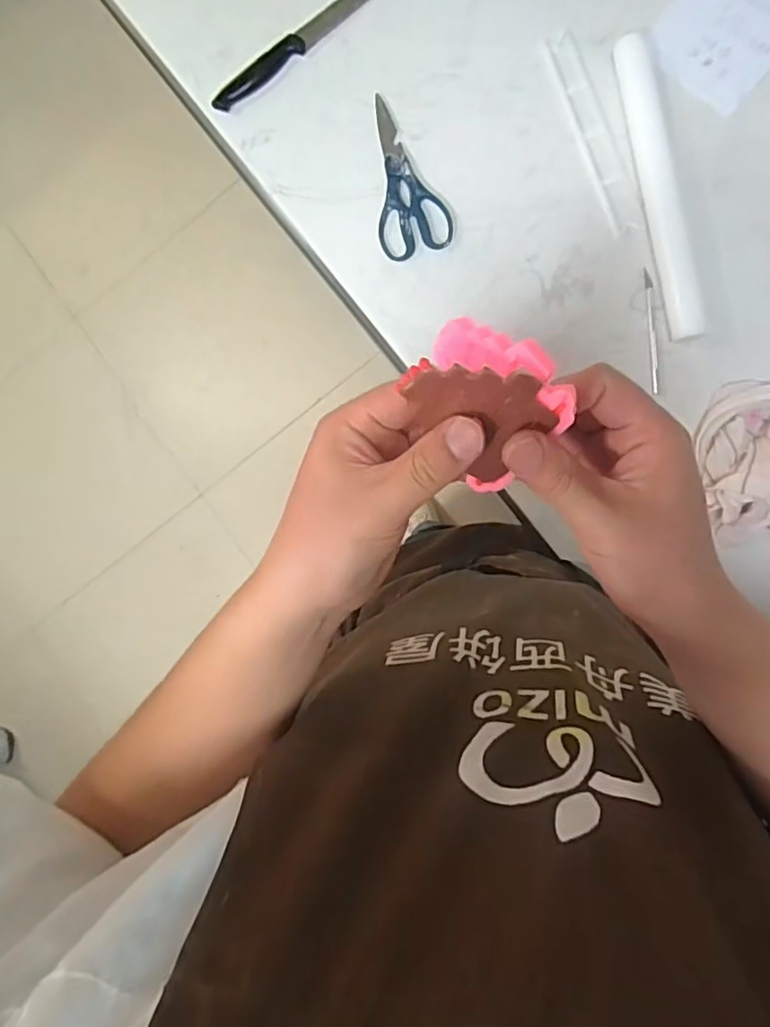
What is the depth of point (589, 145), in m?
0.616
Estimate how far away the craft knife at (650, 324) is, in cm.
61.5
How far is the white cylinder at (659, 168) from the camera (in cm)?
60.6
